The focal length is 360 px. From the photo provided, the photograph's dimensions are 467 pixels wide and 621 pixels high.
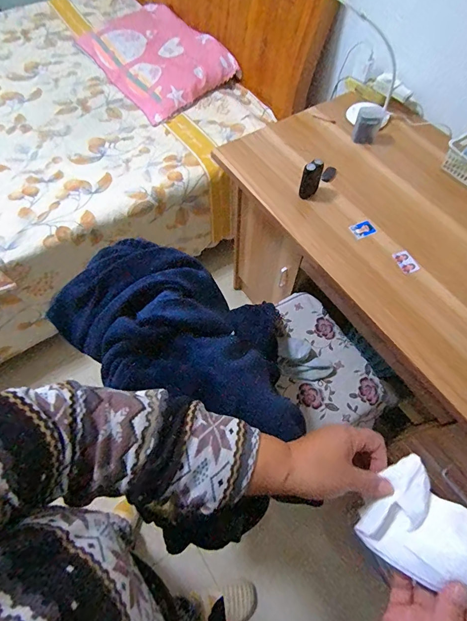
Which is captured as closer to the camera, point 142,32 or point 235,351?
point 235,351

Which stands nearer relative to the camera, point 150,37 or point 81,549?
point 81,549

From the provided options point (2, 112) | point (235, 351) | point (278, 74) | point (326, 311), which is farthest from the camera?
point (2, 112)

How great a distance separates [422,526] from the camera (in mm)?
357

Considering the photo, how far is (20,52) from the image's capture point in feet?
5.559

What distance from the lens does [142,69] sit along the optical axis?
4.898 ft

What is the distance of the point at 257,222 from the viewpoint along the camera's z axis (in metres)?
1.156

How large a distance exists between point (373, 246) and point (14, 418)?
30.65 inches

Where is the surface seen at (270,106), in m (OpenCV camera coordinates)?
(0.140, -0.780, 1.344)

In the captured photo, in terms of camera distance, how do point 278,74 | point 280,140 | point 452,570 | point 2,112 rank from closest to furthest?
point 452,570 < point 280,140 < point 278,74 < point 2,112

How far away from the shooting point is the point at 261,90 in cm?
136.9

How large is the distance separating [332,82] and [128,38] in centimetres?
100.3

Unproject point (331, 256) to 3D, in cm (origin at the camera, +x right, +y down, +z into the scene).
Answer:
(24.1, -13.2, 87.0)

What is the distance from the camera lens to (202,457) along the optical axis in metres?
0.331

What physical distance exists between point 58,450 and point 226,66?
63.02 inches

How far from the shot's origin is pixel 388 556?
0.360m

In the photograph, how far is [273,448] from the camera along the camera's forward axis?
1.158 feet

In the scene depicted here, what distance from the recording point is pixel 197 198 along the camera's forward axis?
4.371ft

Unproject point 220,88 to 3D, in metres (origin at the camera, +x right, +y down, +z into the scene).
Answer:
(-0.056, -0.936, 1.487)

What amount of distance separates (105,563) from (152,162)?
1282 mm

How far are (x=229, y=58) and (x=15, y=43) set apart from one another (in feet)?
3.636

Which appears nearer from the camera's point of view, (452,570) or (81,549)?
(81,549)

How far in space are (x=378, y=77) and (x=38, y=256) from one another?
3.840 ft
